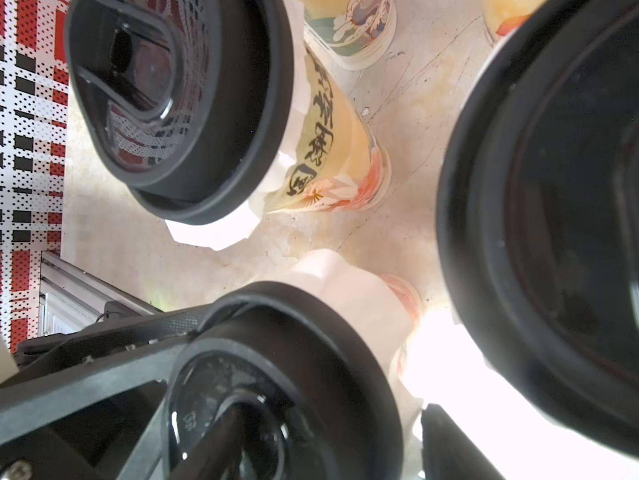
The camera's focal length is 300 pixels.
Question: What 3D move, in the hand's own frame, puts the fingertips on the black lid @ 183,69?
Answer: Left 3.9 centimetres, up 9.5 centimetres and forward 2.7 centimetres.

